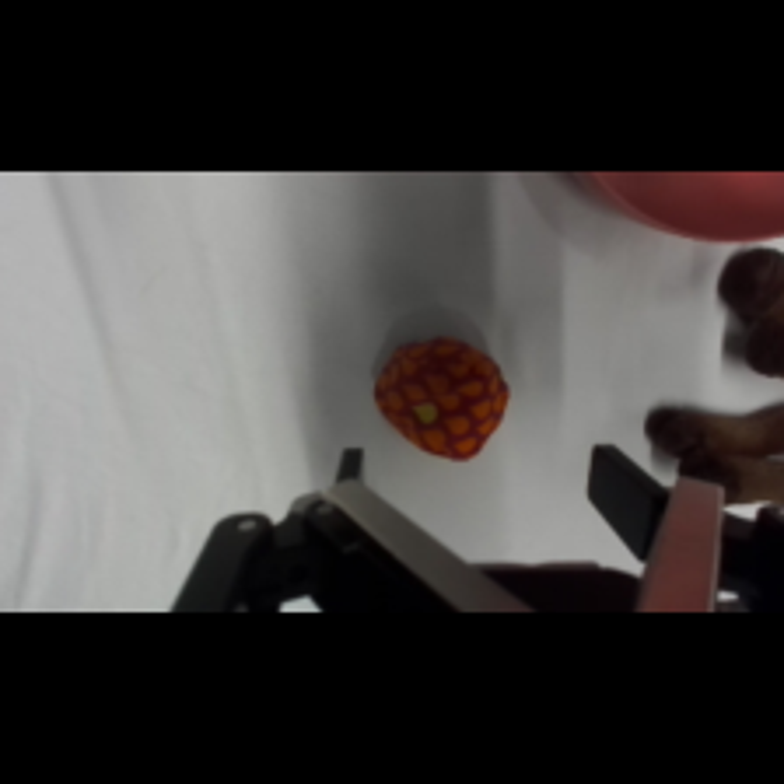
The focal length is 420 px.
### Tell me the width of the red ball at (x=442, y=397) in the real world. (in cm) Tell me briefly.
In reality, the red ball at (x=442, y=397) is 6.8 centimetres wide.

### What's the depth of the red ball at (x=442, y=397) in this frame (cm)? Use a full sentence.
Looking through the camera, the red ball at (x=442, y=397) is about 21.7 centimetres away.

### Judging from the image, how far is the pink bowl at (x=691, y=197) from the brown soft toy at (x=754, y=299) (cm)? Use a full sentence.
The distance of the pink bowl at (x=691, y=197) from the brown soft toy at (x=754, y=299) is about 6.8 centimetres.

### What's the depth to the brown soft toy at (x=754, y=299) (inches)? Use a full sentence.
Relative to the camera, the brown soft toy at (x=754, y=299) sits at a depth of 9.1 inches.

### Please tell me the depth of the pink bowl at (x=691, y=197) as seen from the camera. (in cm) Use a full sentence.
The camera is separated from the pink bowl at (x=691, y=197) by 21.7 centimetres.

